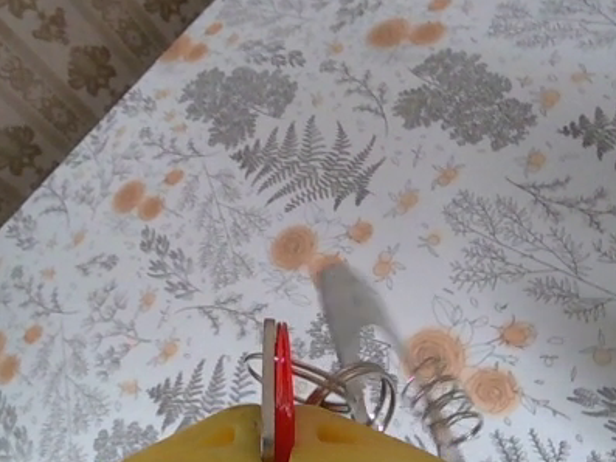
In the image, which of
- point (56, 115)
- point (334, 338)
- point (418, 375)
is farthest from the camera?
point (56, 115)

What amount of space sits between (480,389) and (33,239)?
49.3 cm

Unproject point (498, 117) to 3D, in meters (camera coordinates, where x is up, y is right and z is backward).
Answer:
(0.089, 0.148, -0.480)

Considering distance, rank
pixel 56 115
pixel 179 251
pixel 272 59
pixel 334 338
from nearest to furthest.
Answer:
pixel 334 338, pixel 179 251, pixel 272 59, pixel 56 115

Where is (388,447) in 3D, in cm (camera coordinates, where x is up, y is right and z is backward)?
(-2.7, 1.0, -7.8)

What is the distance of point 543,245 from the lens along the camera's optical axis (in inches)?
16.19

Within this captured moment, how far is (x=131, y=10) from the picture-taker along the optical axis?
0.760 meters

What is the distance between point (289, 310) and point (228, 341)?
0.054 m

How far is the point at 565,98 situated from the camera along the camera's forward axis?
1.521 feet

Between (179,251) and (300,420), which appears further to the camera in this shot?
(179,251)

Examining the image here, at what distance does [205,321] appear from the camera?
491 mm

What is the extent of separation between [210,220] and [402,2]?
28.8cm

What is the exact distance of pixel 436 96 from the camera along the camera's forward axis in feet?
1.697

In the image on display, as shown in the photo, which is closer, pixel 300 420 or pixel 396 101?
pixel 300 420

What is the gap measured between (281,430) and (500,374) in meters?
0.331

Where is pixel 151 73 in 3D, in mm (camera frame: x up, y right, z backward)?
(192, -191, -720)

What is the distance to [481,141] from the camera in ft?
1.557

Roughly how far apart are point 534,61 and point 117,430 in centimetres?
44.4

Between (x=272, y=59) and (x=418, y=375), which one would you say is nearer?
(x=418, y=375)

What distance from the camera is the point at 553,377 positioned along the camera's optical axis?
367 mm

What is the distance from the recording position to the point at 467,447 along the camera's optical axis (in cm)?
36.6

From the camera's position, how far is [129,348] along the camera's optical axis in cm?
51.0

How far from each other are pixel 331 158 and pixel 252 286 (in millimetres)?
131
